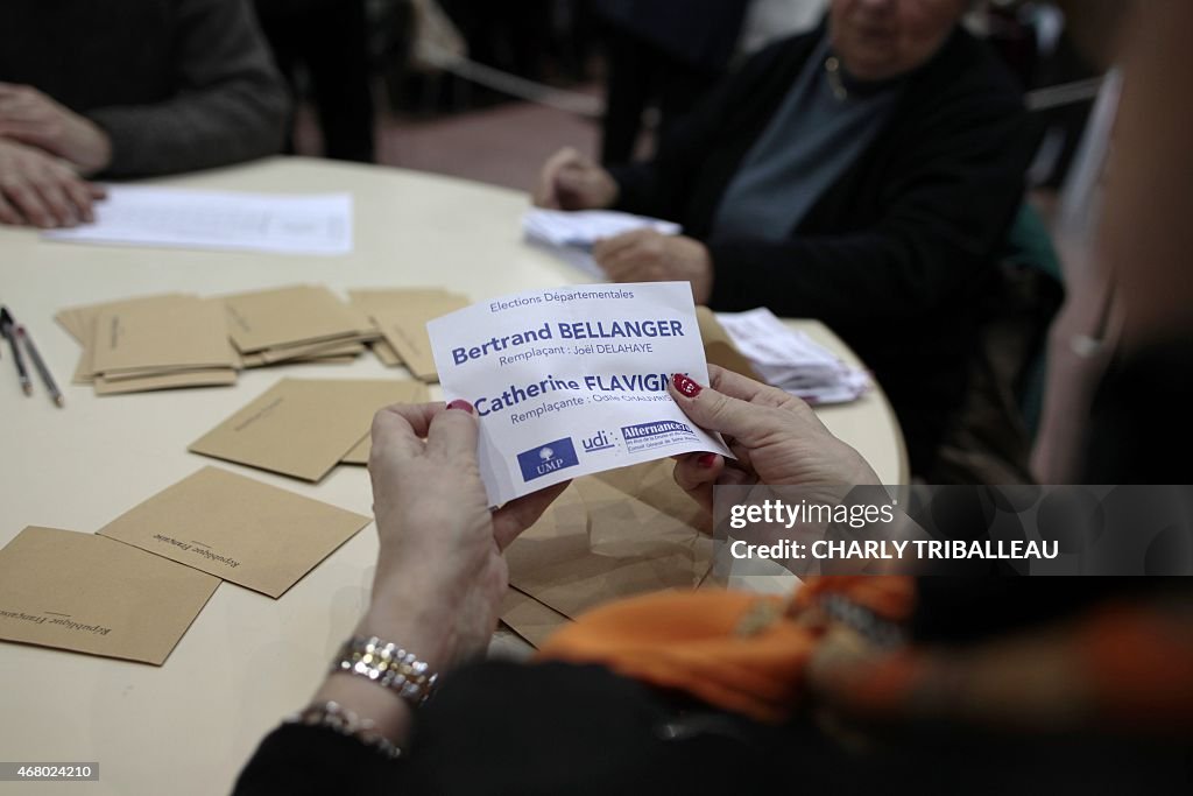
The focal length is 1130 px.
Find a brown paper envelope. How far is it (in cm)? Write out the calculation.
Location: (237, 529)
Edges: (100, 529), (348, 539)
Size in the image = sqrt((348 - 100)^2 + (539 - 529)^2) = 248 px
Physical size ≈ 16.1 cm
Distance from the camera = focal length * physical size / size in the image = 1130 * 16.1 / 248 = 73.4 cm
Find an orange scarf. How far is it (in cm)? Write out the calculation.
Location: (721, 641)
Edges: (538, 659), (906, 615)
Size in the image = sqrt((906 - 538)^2 + (659 - 615)^2) = 371 px
Physical size ≈ 17.3 cm
Distance from the camera = focal length * physical size / size in the image = 1130 * 17.3 / 371 = 52.7 cm
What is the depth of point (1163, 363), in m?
0.440
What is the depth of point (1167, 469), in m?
0.444
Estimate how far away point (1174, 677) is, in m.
0.431
